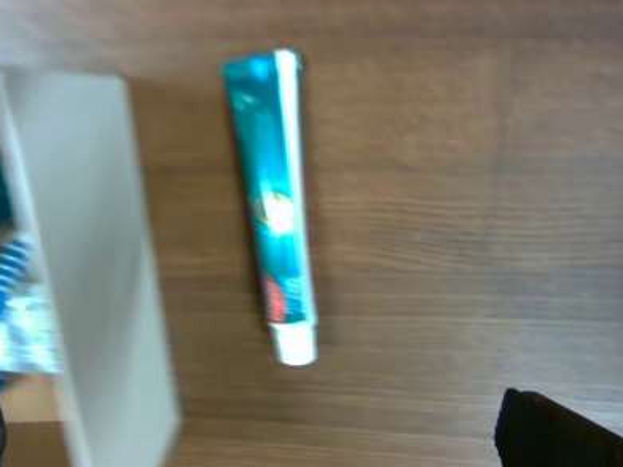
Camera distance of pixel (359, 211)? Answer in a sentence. From the viewpoint of this photo, pixel (359, 211) is 25.4 centimeters away.
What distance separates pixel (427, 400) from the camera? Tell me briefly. From the lens, pixel (427, 400) is about 28.0 centimeters away.
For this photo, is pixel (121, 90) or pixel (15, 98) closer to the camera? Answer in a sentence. Comparing pixel (121, 90) and pixel (15, 98), the smaller distance from the camera belongs to pixel (15, 98).
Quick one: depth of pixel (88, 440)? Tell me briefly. The camera depth at pixel (88, 440) is 17.4 centimeters.
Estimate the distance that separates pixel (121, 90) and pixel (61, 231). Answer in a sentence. The segment joining pixel (121, 90) and pixel (61, 231) has a length of 9.6 centimeters.
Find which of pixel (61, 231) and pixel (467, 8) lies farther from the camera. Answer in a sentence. Of pixel (61, 231) and pixel (467, 8), the more distant from the viewpoint is pixel (467, 8).
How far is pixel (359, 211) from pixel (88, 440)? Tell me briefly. As the crow flies, pixel (359, 211) to pixel (88, 440) is 15.2 centimeters.
